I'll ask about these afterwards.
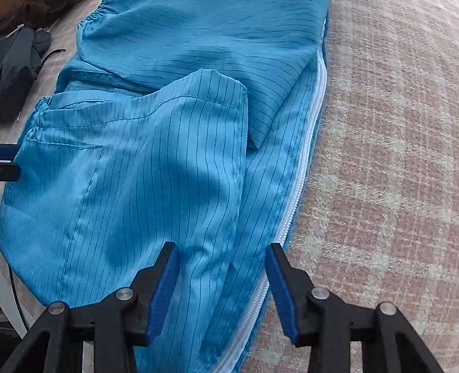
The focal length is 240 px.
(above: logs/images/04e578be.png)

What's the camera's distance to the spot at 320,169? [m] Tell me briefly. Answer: About 0.141 metres.
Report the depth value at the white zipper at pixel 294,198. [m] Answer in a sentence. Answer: It's roughly 0.128 metres from the lens.
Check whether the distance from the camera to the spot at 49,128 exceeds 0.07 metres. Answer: yes
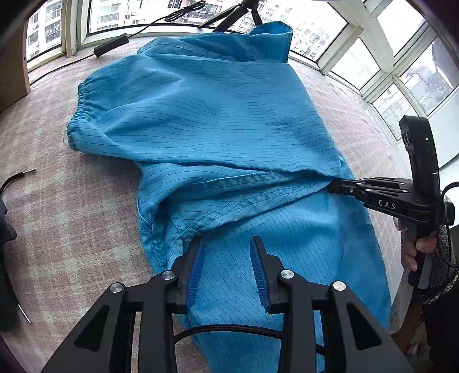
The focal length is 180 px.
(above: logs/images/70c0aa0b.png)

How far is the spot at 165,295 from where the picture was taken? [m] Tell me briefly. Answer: Depth: 0.062 metres.
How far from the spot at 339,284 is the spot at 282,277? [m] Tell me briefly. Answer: Roughly 0.029 metres in a straight line.
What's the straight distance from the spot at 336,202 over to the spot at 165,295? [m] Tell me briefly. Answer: Around 0.216 metres, point to point.
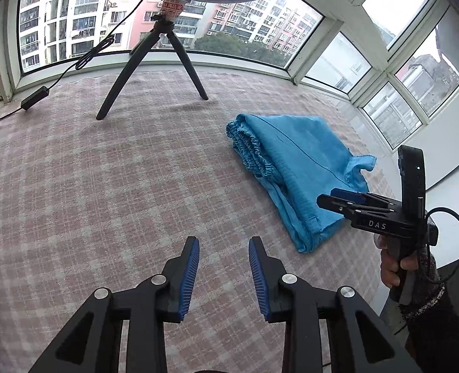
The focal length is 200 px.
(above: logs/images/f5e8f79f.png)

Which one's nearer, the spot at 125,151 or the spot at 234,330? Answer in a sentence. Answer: The spot at 234,330 is closer.
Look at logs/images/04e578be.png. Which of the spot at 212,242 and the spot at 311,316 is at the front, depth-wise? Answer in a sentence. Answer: The nearer one is the spot at 311,316.
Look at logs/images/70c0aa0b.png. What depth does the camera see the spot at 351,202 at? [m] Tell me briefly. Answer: About 0.195 metres.
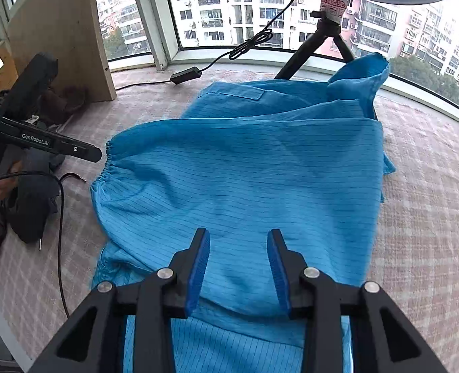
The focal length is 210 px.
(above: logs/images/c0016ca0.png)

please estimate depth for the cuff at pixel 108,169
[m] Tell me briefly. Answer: Depth: 0.232 metres.
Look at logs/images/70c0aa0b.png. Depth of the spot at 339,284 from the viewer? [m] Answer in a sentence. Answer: It's roughly 0.061 metres from the lens.
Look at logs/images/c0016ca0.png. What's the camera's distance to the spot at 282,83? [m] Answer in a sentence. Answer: It's 0.238 metres away.
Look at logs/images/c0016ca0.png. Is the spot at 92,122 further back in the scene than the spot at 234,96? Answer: yes
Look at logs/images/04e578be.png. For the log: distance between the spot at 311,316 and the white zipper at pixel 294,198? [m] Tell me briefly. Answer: Somewhere around 0.070 metres.
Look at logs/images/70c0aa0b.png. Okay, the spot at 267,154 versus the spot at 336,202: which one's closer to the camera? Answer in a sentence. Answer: It's the spot at 267,154.
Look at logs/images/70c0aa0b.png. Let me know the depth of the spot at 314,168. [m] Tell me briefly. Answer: About 0.174 metres.
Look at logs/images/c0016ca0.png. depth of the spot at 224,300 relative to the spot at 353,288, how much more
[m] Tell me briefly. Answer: 0.084 metres more distance.
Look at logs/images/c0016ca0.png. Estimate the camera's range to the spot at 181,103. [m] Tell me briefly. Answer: Roughly 0.320 metres from the viewpoint.
